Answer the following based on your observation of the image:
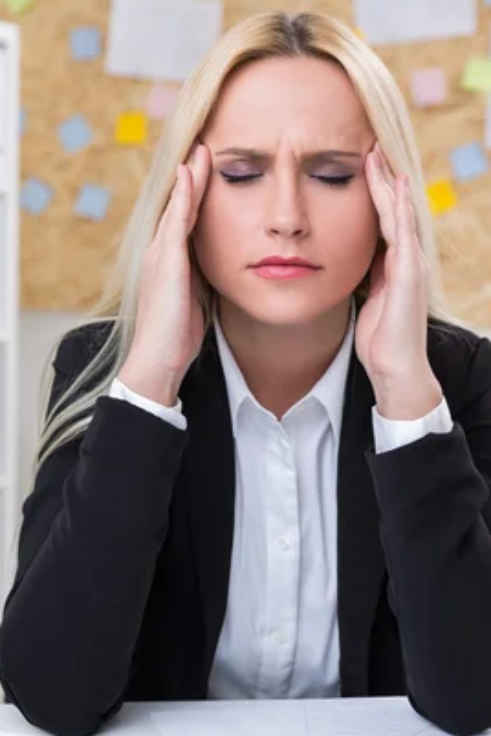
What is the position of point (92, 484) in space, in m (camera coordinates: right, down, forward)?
(-0.14, 0.11, 1.42)

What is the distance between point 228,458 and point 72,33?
9.25 ft

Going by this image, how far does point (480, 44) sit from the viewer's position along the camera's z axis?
154 inches

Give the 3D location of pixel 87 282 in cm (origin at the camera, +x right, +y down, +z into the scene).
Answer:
(-43, -23, 426)

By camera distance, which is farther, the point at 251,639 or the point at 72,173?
the point at 72,173

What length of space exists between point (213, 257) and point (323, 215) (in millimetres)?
125

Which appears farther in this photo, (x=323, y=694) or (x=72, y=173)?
(x=72, y=173)

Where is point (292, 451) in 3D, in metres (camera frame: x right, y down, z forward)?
(0.05, 0.09, 1.67)

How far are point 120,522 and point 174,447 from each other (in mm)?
87

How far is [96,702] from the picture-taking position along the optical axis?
1.39 m

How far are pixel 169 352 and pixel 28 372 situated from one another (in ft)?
9.43

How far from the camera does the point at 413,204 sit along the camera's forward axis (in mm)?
1648

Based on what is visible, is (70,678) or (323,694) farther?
(323,694)

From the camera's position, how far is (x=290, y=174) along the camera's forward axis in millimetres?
1550

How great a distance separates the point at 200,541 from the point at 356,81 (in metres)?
0.50

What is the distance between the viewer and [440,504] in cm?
142

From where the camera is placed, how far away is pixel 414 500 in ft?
4.63

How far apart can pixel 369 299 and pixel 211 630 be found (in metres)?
0.39

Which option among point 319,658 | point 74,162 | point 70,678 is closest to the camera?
point 70,678

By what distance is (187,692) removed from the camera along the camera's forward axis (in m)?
1.62

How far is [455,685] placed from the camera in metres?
1.40

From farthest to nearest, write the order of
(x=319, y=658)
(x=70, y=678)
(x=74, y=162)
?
1. (x=74, y=162)
2. (x=319, y=658)
3. (x=70, y=678)

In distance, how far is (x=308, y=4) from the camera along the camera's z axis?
404 cm
